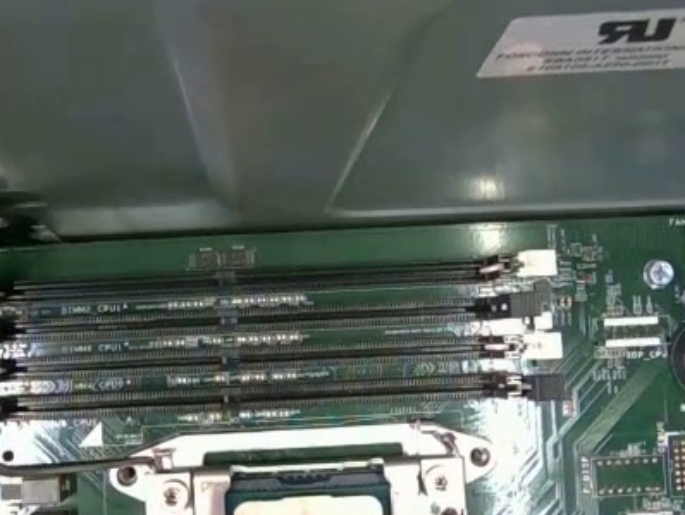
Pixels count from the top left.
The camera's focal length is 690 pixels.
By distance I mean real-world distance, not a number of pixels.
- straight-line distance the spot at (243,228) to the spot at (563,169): 8 cm
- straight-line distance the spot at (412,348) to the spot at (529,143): 7 cm
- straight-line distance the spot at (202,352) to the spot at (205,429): 2 cm
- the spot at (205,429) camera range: 18 cm
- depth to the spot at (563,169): 15 cm
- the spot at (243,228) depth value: 18 cm
